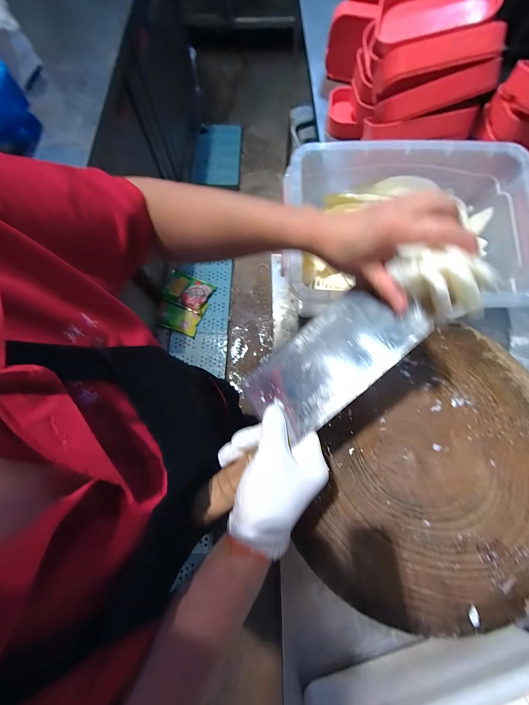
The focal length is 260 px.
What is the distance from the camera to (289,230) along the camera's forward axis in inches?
10.48

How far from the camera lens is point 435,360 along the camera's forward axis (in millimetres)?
390

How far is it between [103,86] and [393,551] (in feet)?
4.081

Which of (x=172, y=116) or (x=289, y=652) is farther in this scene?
(x=172, y=116)

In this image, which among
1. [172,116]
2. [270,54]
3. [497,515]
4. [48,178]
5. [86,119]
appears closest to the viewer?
[48,178]

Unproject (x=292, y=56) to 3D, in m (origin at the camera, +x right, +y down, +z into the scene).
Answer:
(0.177, -1.868, 1.634)

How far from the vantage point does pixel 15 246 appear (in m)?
0.162

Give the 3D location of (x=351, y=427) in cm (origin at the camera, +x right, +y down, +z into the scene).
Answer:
(12.2, 10.6, 36.6)

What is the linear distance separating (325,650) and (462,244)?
1.862ft

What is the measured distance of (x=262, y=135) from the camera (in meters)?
1.644

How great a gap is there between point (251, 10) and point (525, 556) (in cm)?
281.6

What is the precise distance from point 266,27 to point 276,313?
2.382 m

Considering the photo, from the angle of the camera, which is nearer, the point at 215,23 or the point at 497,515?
the point at 497,515

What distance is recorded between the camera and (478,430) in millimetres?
361

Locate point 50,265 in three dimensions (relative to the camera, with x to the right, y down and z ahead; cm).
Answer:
(-14.8, -6.0, 17.9)

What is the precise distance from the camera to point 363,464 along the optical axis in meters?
0.354

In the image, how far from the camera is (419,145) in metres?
0.398

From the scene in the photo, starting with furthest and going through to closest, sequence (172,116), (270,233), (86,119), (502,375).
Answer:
(172,116) > (86,119) > (502,375) > (270,233)

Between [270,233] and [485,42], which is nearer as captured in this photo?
[270,233]

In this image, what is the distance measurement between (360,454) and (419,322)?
20.2 centimetres

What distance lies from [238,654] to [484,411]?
57.39 inches

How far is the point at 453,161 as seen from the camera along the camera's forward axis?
0.414m

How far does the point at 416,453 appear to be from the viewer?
0.355m
